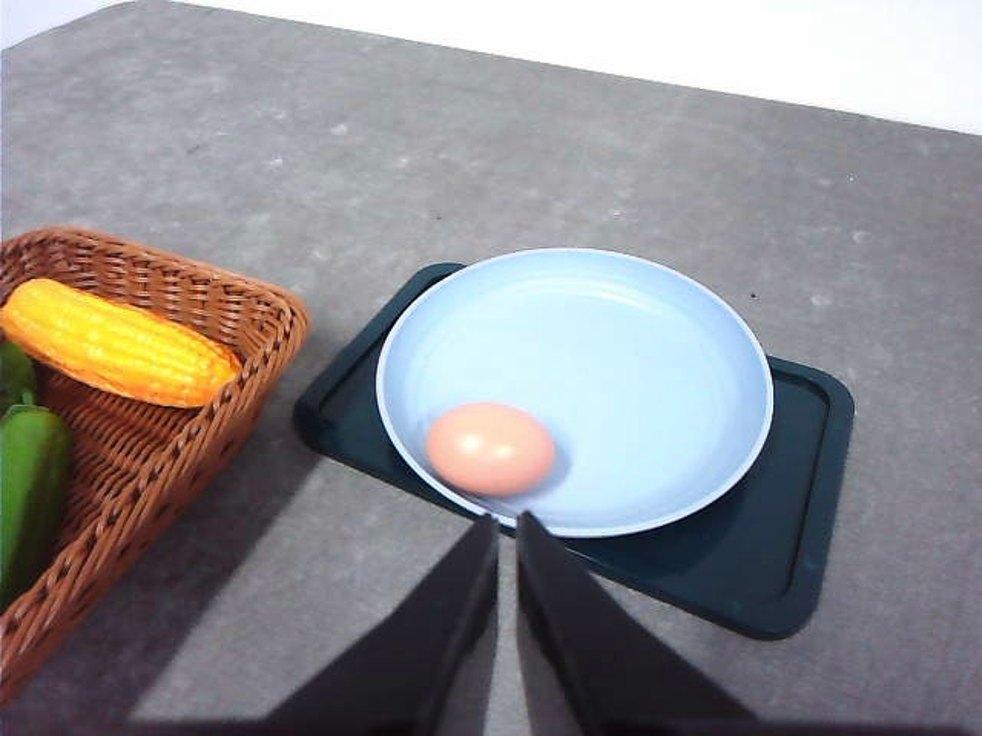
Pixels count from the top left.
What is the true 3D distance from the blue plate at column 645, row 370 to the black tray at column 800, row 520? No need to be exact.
Approximately 11 centimeters
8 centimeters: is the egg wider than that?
No
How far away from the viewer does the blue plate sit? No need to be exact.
Approximately 38 centimeters
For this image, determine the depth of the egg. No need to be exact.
Approximately 30 centimeters
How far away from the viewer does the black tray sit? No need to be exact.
Approximately 32 centimeters
